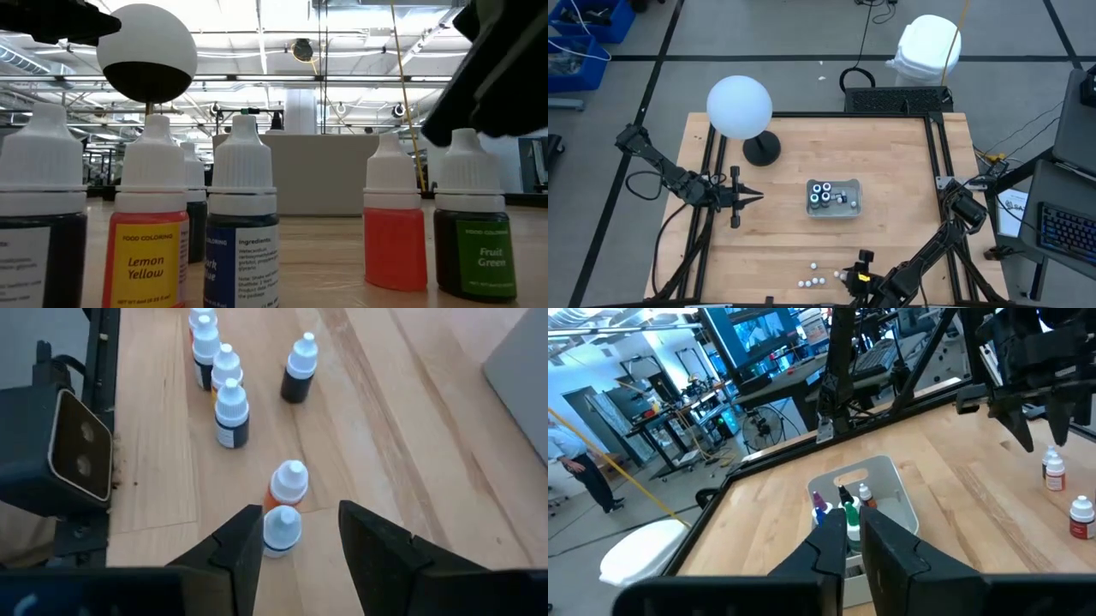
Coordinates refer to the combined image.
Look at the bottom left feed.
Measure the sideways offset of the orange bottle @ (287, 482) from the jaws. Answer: 5 mm left
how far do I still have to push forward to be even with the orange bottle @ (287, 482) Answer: 15 mm
